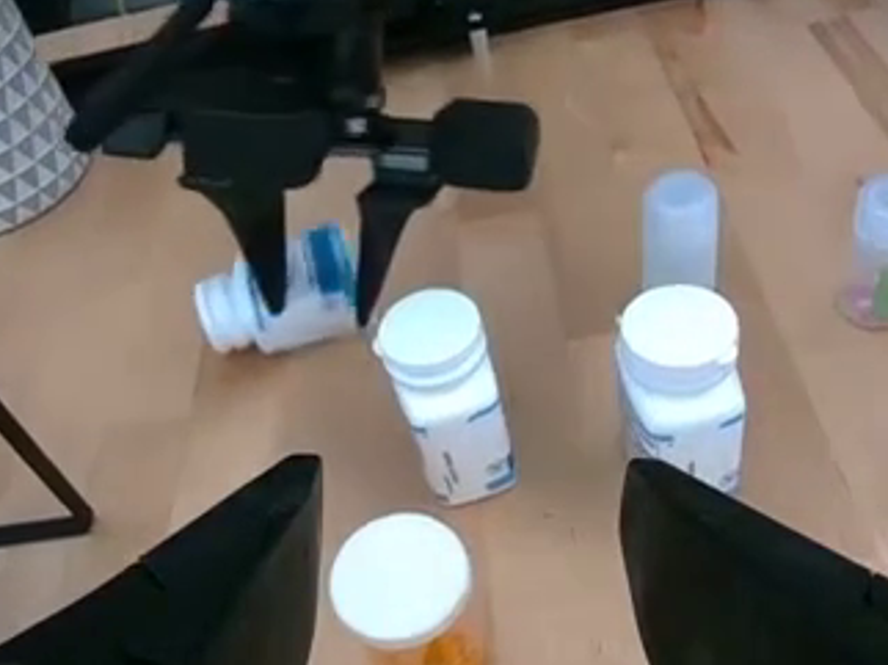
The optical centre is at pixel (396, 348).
Output the position of the white bottle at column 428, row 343 relative to the camera: x, y, z in inches, axes x right, y down, z forward. (0.5, -0.1, 12.9)
